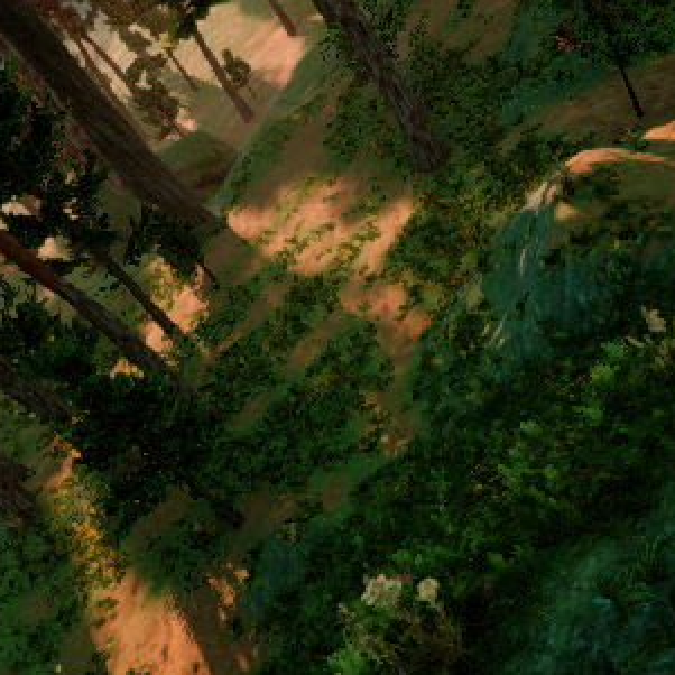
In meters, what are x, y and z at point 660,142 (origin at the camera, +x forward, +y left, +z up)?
(14.72, -6.80, 4.04)

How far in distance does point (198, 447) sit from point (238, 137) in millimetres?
36419

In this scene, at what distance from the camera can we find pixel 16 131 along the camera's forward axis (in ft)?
77.4

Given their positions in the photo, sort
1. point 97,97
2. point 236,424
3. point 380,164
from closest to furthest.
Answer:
point 236,424, point 380,164, point 97,97

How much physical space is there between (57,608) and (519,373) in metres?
13.9

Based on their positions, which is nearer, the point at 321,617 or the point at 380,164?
the point at 321,617

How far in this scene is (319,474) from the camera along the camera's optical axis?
17.1 meters

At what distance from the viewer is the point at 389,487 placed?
48.1 ft

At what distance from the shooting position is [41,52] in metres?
28.4

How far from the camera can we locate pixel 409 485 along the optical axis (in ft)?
46.9

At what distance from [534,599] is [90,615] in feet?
55.5

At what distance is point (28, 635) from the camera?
18925 mm

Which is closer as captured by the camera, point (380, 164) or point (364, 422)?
point (364, 422)

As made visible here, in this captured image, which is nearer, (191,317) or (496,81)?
(496,81)

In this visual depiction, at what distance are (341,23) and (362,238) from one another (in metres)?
6.61

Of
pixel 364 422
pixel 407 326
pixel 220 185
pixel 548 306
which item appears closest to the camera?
pixel 548 306

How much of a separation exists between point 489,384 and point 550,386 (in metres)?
1.74

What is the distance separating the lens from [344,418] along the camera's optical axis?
59.4 ft

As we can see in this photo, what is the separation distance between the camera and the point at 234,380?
895 inches

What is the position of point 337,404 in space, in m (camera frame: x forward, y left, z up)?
(18.81, -0.08, -1.83)

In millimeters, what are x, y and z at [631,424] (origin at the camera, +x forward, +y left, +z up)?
(5773, -2489, -747)

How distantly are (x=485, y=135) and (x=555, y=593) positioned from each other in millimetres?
22070

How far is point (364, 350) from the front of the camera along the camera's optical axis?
1979cm
